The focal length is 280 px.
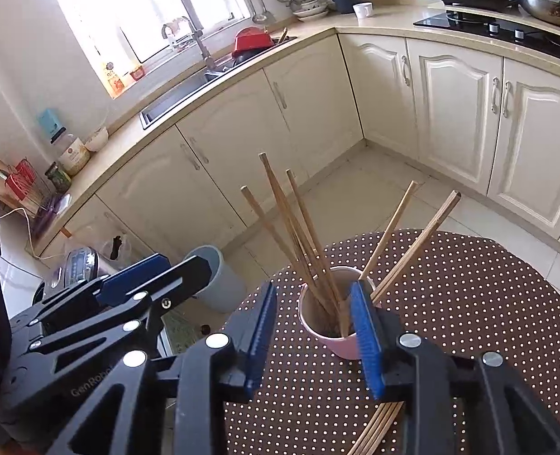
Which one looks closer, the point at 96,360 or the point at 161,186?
the point at 96,360

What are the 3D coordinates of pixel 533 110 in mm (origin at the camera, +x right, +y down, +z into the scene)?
(798, -376, 552)

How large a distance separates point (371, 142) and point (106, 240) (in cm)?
150.6

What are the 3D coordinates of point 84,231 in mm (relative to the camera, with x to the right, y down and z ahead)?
(-842, 25, 981)

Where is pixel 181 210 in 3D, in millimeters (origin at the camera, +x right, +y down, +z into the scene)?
(-448, -73, 1210)

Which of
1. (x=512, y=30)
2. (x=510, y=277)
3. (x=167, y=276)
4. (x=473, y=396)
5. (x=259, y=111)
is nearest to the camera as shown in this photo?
(x=473, y=396)

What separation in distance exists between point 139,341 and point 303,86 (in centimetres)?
131.4

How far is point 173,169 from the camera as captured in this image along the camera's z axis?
1.09 meters

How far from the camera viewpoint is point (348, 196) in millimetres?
1429

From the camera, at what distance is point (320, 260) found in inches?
11.02

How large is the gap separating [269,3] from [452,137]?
1.36m

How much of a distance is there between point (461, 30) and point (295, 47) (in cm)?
70.8

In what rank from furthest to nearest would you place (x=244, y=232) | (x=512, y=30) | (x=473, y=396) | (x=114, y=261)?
(x=244, y=232) > (x=114, y=261) > (x=512, y=30) > (x=473, y=396)

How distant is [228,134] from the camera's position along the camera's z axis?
3.739ft

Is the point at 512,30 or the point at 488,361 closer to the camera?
the point at 488,361

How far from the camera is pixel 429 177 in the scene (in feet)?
4.26

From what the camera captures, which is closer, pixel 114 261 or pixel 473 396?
pixel 473 396

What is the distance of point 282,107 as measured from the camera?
1198mm

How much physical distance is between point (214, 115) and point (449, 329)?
3.542 ft

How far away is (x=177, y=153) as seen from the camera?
1.06 meters

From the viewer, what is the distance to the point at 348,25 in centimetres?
102.0

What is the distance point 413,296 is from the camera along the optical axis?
339 mm

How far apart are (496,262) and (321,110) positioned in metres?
1.21
